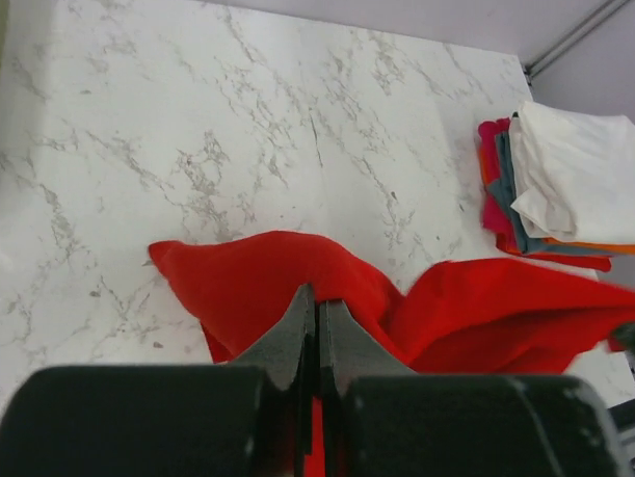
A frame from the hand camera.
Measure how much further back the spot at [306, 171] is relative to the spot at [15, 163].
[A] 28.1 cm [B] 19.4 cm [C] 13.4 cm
[C]

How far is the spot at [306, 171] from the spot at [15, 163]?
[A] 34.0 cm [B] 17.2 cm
[A]

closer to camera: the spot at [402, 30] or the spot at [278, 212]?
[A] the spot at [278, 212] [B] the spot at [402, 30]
[A]

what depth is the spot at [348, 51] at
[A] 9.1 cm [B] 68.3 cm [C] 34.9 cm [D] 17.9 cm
[B]

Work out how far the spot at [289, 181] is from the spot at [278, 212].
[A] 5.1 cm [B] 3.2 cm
[A]

